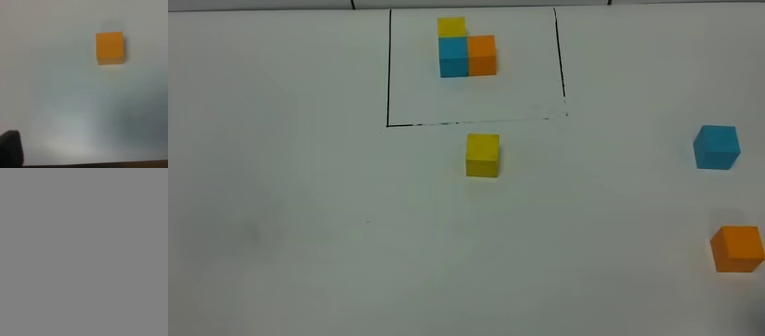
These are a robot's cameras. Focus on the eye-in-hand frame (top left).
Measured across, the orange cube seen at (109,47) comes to 4.1 centimeters.
